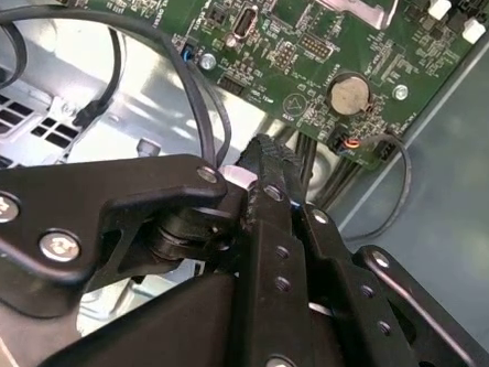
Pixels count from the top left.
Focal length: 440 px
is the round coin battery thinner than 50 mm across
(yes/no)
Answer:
Yes
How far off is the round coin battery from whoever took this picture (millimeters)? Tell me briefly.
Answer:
The round coin battery sits about 221 mm away.
